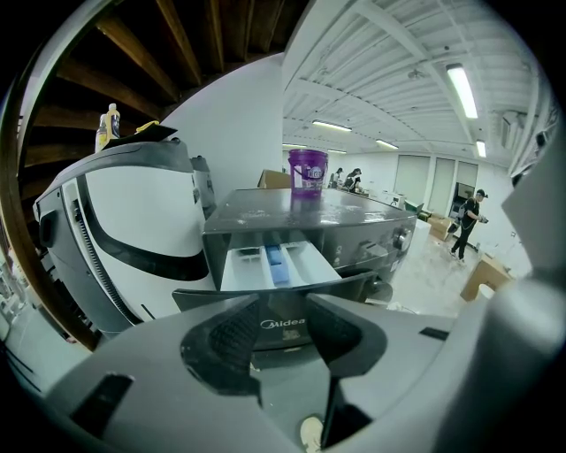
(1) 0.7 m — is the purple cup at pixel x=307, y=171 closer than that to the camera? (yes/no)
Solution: Yes
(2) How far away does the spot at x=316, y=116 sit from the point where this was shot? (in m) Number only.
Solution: 3.08
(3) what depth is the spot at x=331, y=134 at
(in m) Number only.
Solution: 4.10
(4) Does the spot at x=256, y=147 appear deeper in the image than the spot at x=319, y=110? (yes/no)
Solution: No
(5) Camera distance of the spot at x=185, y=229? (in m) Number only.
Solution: 0.40
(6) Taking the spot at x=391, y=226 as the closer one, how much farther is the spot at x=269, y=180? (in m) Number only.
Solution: 0.85
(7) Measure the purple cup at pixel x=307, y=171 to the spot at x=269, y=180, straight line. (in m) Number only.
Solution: 0.70
